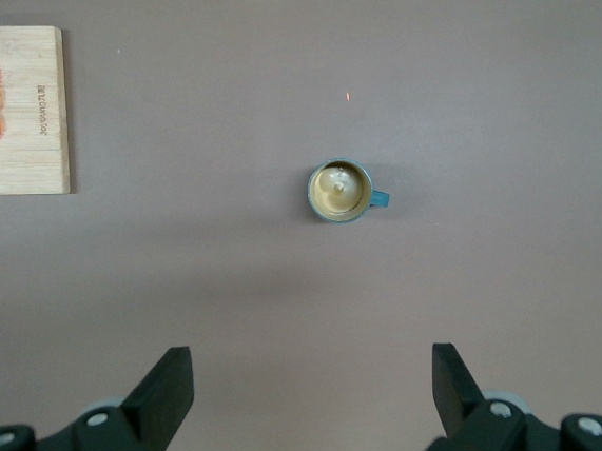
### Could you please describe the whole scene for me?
The photo looks down on a plain grey surface with a blue-rimmed mug standing near the middle. Part of a pale wooden object with dark lettering and a reddish mark shows at the upper left. Two black gripper fingers reach in from the bottom corners.

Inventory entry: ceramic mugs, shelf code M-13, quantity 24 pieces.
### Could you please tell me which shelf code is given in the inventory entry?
The shelf code given is M-13.

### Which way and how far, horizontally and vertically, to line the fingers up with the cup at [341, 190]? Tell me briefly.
Go 1.6 cm right and 2.9 cm up.

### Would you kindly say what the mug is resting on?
The mug is resting on a plain grey surface.

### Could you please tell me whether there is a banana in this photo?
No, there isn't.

